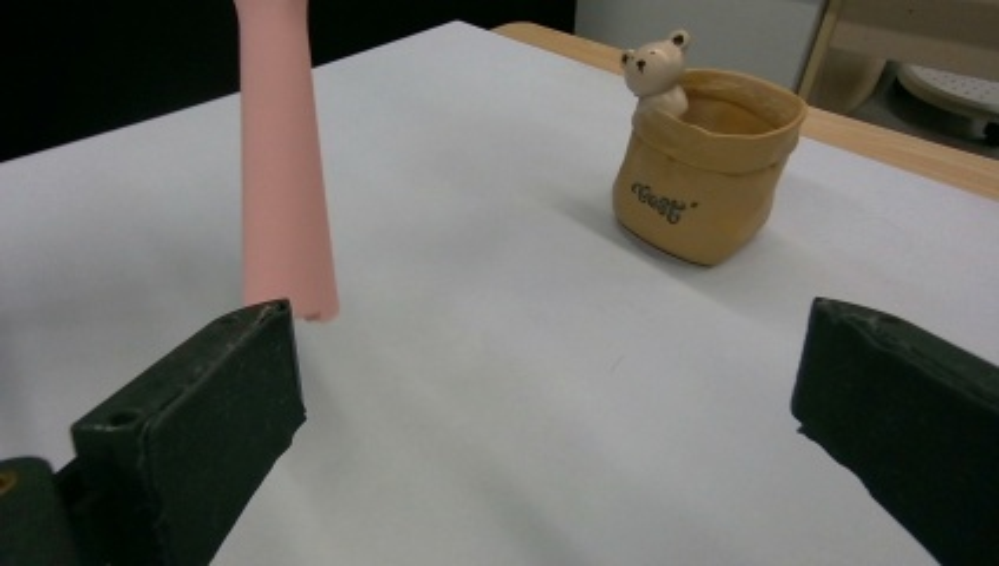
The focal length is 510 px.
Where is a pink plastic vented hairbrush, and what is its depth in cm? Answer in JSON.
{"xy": [286, 220], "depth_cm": 15.2}
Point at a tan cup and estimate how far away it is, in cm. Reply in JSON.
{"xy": [705, 159], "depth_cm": 23.3}
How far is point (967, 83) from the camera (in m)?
1.457
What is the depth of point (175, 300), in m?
0.281
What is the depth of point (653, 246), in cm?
28.8
